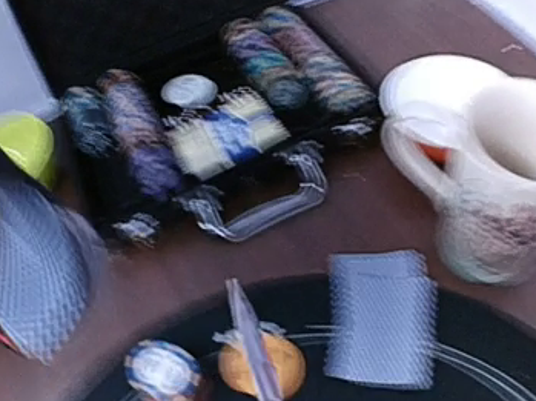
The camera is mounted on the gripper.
Measure the width of the face-down card at (383, 317) from the image. A rough figure will do. Approximately 8 centimeters
What's the distance from my viewpoint to the face-down card at (383, 317)? A rough figure will do. Approximately 38 centimeters
